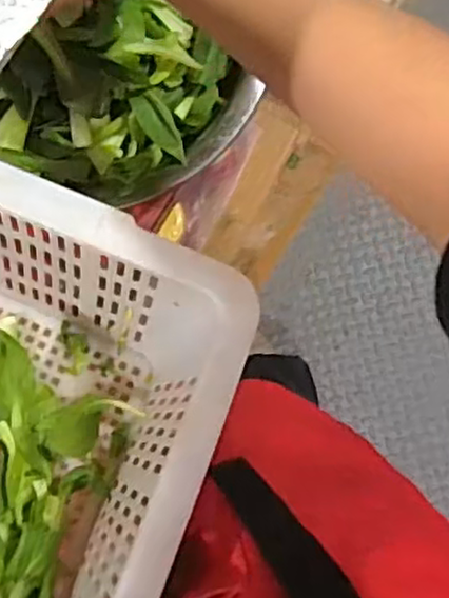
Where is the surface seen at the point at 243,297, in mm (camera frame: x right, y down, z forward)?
(12, -3, 498)

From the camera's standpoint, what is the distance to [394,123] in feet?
0.977

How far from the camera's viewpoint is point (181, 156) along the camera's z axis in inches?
21.58

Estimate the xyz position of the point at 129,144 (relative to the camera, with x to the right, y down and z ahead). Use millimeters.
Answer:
(-74, -121, 572)

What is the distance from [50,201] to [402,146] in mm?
269

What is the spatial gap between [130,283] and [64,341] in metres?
0.141

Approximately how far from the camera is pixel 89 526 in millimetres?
633

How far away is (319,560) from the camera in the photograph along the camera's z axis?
47.1cm

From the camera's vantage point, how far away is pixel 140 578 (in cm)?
45.9

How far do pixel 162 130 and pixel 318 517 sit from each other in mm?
287

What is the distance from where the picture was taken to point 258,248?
116.6 cm

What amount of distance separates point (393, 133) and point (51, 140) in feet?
1.062

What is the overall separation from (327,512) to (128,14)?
369mm

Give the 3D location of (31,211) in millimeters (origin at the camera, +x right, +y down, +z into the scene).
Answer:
(-132, -60, 499)

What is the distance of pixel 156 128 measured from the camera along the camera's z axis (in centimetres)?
54.4

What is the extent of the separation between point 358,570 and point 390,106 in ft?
0.908

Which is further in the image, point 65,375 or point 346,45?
point 65,375

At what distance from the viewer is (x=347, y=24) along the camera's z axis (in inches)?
11.90

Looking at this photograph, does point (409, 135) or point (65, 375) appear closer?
point (409, 135)

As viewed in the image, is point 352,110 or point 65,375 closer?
point 352,110

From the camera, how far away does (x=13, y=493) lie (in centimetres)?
60.5
